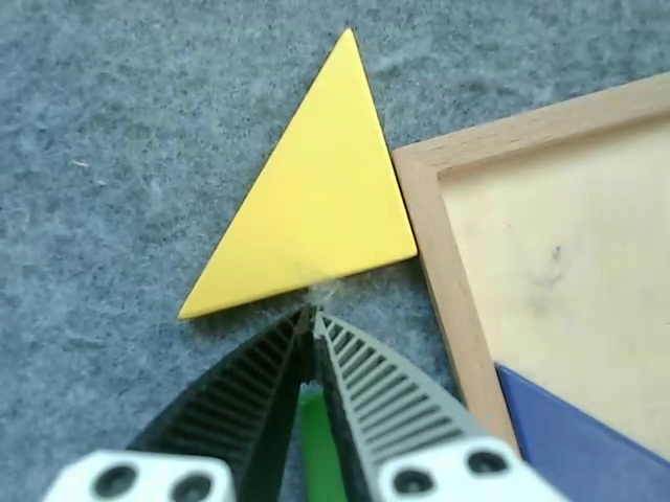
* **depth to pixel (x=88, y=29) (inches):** 5.8
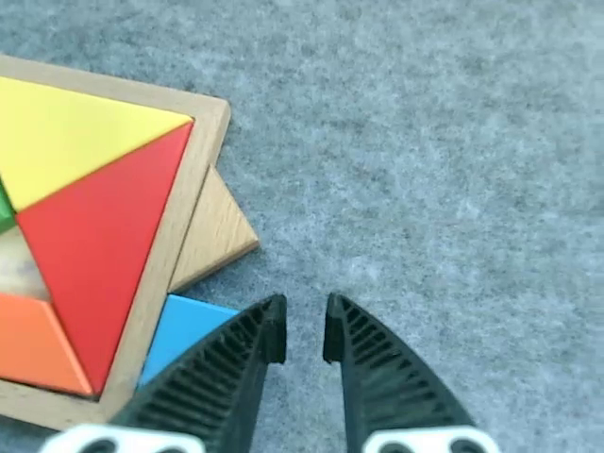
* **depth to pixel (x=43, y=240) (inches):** 5.6
